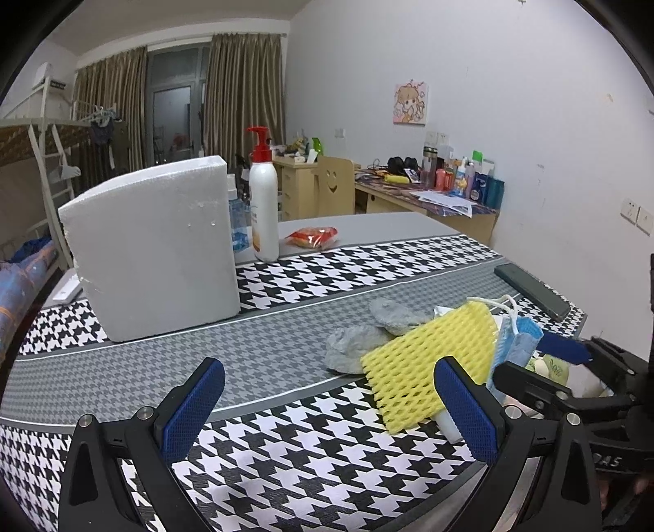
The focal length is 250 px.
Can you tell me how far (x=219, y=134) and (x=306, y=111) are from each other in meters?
1.327

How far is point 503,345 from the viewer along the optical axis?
0.437ft

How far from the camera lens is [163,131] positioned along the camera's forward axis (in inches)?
100.75

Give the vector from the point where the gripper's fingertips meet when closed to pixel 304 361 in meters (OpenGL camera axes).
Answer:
(-0.022, -0.035, -0.089)

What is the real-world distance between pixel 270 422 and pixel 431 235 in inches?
19.68

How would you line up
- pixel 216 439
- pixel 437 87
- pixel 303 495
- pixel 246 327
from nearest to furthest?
1. pixel 303 495
2. pixel 216 439
3. pixel 246 327
4. pixel 437 87

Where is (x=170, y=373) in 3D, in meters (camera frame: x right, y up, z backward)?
(-0.147, -0.081, -0.189)

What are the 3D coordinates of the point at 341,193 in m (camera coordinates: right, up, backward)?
(0.060, 0.440, -1.161)

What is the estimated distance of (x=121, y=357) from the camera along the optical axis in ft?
0.620

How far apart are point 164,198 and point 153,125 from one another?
3.979 metres

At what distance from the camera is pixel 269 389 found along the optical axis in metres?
0.191

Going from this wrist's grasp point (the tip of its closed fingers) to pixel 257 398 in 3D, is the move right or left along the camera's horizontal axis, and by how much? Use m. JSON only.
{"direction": "left", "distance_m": 0.057}

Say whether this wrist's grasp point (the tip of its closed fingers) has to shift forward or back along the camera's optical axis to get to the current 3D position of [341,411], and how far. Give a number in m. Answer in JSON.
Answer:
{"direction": "forward", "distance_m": 0.048}

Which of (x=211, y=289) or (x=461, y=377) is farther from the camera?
(x=211, y=289)

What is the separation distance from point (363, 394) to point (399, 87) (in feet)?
6.020

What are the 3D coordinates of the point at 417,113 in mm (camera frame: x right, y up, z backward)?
(553, 1077, -1240)

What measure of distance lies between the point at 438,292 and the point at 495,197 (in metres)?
0.990

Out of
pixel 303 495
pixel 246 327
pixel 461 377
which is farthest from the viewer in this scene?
pixel 246 327

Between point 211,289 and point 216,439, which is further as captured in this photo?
point 211,289

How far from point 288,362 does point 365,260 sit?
0.228 m

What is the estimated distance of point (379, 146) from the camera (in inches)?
65.05

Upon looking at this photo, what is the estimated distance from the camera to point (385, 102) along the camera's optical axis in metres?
1.439

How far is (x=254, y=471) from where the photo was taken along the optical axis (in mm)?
130

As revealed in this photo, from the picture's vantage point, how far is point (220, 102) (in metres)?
2.609

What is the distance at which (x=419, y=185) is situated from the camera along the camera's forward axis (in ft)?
3.743

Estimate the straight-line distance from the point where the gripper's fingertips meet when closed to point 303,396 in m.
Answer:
0.082
